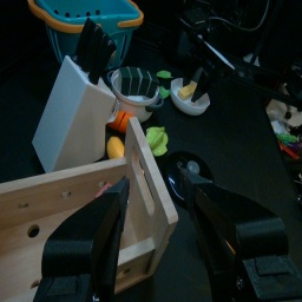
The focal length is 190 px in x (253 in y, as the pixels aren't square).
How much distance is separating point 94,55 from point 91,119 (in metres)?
0.08

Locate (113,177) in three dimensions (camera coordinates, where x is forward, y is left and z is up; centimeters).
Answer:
(29.1, 5.9, -3.0)

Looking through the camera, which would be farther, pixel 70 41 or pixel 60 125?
pixel 70 41

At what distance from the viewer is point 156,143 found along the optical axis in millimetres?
386

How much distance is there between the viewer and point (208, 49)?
1.425 feet

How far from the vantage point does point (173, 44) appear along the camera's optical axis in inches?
24.92

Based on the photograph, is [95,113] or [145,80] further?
[145,80]

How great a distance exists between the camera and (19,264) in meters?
0.25

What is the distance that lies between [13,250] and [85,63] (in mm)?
223

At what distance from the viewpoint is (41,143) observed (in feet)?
1.06

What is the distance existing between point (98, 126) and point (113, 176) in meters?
0.08

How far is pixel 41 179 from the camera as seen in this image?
0.804 ft

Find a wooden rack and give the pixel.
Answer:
(83, 201)

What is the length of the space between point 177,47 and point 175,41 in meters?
0.02

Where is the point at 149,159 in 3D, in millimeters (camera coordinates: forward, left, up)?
(222, 3, -7)

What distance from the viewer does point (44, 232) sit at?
272 mm

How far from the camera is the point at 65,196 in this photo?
0.908ft
